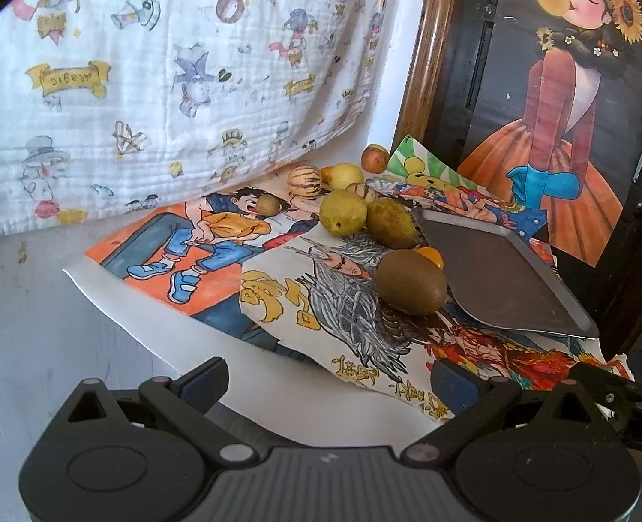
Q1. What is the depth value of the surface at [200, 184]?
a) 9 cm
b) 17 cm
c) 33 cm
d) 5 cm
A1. c) 33 cm

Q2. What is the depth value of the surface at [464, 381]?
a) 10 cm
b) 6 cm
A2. a) 10 cm

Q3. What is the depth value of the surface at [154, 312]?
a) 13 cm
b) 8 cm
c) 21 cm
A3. c) 21 cm

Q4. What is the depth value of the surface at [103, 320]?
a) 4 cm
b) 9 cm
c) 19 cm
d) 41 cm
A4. c) 19 cm

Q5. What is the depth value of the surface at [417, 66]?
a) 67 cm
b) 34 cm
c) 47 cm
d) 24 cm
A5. a) 67 cm

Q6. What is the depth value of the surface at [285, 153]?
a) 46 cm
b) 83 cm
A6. a) 46 cm

